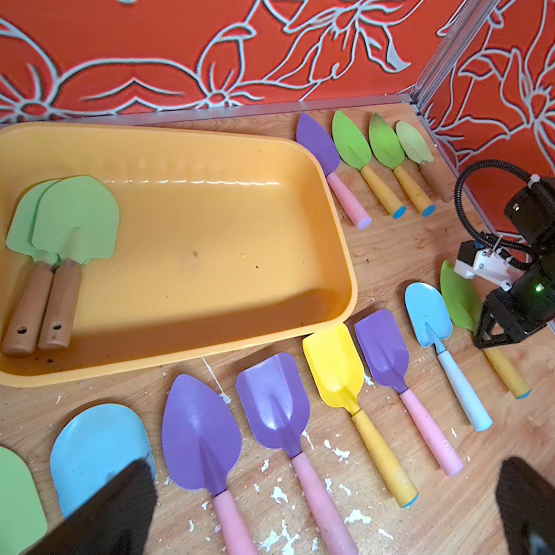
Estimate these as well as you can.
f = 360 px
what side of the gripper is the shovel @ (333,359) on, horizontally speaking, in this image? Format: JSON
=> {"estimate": "right"}
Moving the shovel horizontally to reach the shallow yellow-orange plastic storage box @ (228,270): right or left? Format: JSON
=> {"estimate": "left"}
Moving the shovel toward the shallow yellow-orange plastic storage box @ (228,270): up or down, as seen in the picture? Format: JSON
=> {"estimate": "up"}
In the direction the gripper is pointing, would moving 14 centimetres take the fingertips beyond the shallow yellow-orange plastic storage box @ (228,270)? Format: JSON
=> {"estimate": false}
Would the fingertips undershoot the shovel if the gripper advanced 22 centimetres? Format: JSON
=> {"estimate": true}
